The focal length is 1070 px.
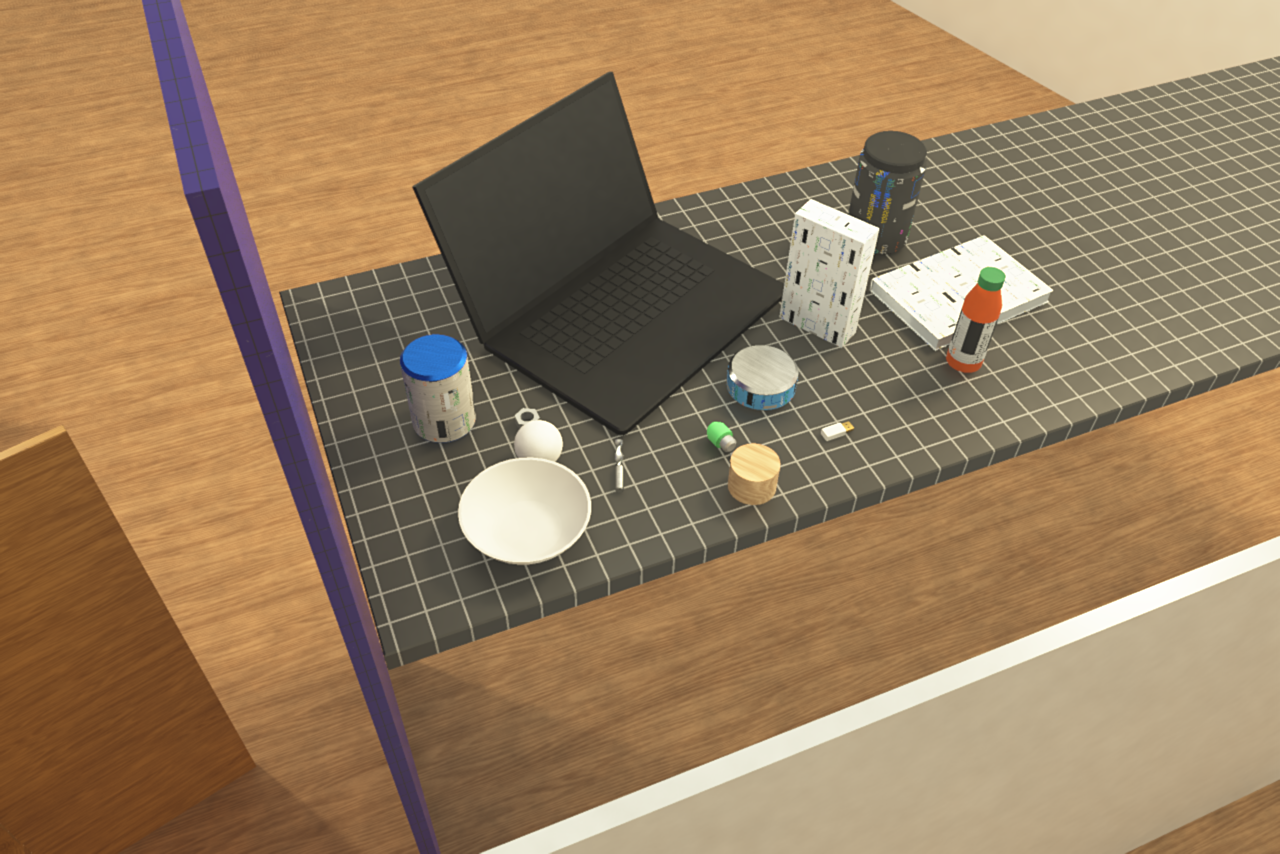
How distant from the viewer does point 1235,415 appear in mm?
2570

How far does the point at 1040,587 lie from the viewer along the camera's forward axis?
2.23m

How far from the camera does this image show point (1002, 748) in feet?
3.63

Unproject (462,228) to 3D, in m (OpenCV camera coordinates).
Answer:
(-0.215, -0.240, 1.289)

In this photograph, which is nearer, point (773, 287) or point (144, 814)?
point (773, 287)

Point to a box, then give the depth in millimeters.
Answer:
(827, 272), 1302 millimeters

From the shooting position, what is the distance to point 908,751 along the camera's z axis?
0.99 meters

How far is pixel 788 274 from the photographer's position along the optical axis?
4.408ft

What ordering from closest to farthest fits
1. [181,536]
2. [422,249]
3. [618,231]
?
1. [618,231]
2. [181,536]
3. [422,249]

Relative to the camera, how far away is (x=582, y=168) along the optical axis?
1.41 meters

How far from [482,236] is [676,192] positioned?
1912 millimetres

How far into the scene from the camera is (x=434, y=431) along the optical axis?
1224 millimetres

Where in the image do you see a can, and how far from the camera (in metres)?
(438, 388), 1.173 metres

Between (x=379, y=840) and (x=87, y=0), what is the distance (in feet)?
11.22

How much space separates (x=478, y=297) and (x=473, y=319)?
0.03 meters

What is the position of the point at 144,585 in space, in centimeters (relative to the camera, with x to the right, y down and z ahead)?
(-69.2, 22.1, 148.8)

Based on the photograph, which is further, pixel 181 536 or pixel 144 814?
pixel 181 536

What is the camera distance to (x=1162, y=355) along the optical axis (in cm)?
136.5

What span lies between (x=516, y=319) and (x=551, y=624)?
940 mm
